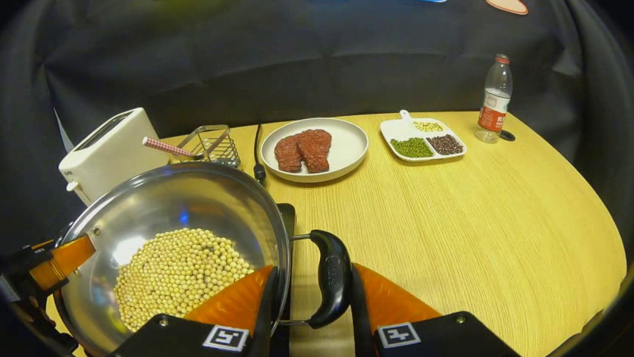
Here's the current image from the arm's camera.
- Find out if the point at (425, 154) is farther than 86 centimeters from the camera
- no
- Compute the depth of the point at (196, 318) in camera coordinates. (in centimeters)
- 7.5 centimeters
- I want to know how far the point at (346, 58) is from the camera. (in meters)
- 0.485 meters
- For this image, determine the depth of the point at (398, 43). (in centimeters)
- 44.9 centimeters
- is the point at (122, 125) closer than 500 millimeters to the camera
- yes
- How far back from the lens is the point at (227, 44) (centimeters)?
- 45.0 centimeters
